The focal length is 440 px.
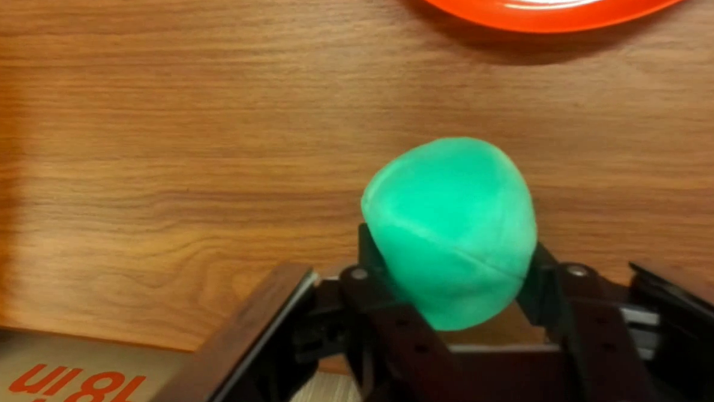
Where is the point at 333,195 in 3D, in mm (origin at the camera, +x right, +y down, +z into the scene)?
(-11, -3, 211)

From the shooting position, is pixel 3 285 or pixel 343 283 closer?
pixel 343 283

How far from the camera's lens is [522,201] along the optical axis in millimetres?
141

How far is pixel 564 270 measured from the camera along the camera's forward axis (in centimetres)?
12.6

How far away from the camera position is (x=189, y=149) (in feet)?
0.741

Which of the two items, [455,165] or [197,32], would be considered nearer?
[455,165]

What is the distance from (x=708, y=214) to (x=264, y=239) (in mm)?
195

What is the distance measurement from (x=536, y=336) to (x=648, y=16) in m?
0.142

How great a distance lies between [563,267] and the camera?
12.9cm

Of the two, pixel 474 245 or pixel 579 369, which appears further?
pixel 474 245

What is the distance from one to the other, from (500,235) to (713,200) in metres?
0.111

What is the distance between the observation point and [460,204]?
0.442ft

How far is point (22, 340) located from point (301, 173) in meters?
0.203

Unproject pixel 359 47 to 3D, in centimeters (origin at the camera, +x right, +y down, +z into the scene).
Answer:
(0.1, -7.1, 20.3)

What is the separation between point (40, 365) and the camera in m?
0.261

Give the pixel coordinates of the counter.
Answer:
[162, 137]

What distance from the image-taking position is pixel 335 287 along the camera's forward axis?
0.127 metres

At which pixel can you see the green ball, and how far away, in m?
(457, 191), 0.137 m

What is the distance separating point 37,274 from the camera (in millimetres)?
252
